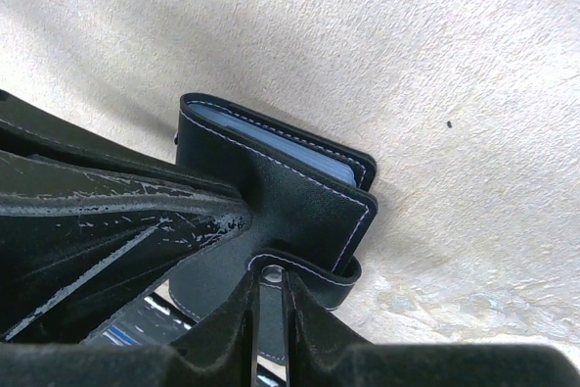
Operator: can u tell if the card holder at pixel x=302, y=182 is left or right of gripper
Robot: right
